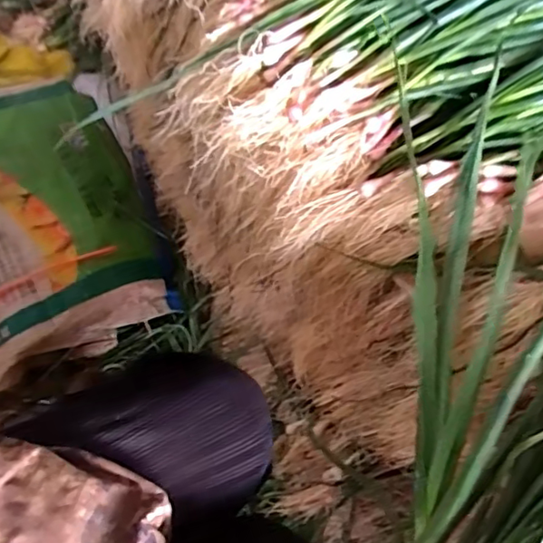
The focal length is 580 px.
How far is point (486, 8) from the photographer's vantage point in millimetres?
537

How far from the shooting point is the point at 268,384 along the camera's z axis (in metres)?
0.849

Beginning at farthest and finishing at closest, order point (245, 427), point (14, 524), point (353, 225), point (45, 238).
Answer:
1. point (45, 238)
2. point (353, 225)
3. point (245, 427)
4. point (14, 524)

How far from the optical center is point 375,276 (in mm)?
564

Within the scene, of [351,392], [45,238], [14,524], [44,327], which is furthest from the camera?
[45,238]

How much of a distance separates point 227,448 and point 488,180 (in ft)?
1.002

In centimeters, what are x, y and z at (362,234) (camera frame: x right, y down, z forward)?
(7.7, -3.1, 53.8)

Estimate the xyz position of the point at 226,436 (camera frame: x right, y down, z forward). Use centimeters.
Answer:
(-3.1, 11.0, 37.7)

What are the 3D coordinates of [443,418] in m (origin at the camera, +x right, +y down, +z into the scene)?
(0.113, 0.100, 0.403)

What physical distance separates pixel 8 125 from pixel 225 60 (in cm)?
65.6

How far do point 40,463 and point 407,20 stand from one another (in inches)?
18.74

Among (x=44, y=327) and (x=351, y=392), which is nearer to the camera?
(x=351, y=392)

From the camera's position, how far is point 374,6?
555 millimetres

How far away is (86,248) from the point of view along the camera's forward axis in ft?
2.907

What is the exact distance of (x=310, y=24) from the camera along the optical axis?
56.2 cm

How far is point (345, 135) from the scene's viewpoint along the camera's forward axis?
0.534 meters

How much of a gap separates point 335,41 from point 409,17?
0.064m

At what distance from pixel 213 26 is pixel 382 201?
258 mm

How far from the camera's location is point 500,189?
0.507 metres

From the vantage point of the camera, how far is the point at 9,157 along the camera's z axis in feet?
3.316

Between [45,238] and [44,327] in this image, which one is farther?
[45,238]

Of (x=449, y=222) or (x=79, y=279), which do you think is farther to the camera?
(x=79, y=279)

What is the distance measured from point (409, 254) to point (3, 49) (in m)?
1.085
